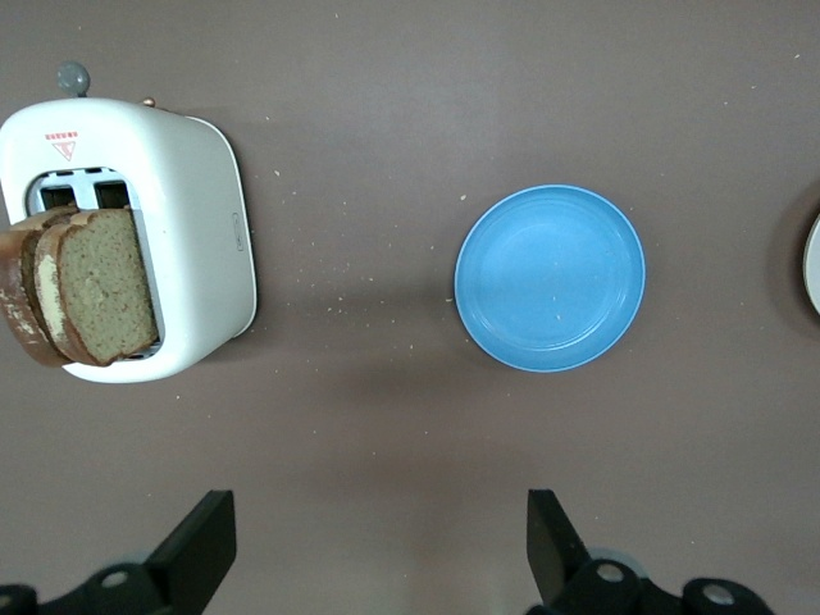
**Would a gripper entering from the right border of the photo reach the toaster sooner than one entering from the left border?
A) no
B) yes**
A)

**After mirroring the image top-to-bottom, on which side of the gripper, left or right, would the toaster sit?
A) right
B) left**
B)

